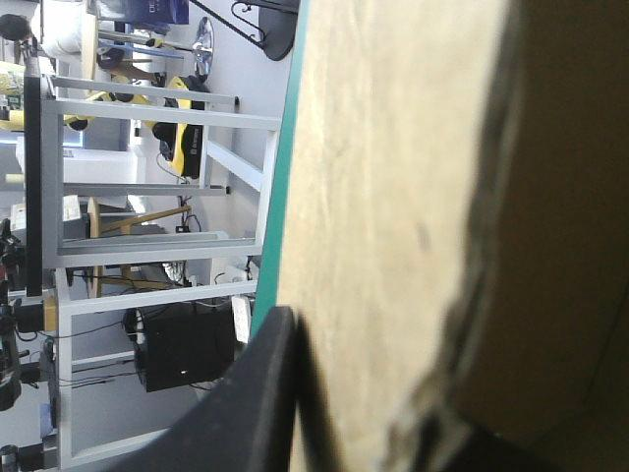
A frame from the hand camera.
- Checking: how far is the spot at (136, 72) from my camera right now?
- 5298 mm
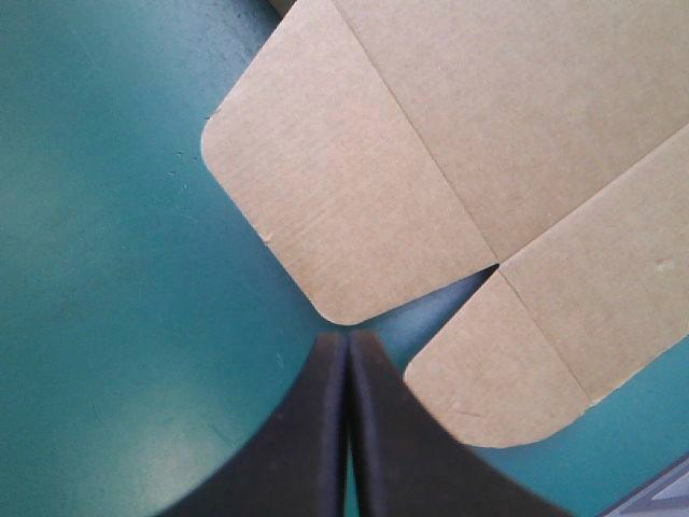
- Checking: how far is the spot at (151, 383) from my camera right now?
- 319 mm
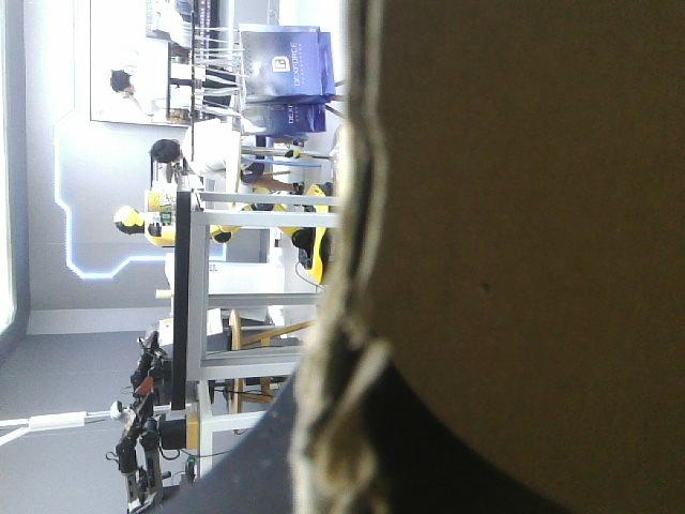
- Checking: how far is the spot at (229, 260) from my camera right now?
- 6287 mm
